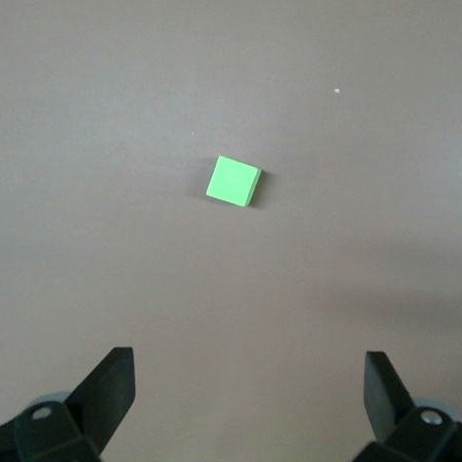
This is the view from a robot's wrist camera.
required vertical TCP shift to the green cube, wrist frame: Up: 3.6 in
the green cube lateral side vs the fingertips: Left
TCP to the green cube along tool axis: 16.2 in
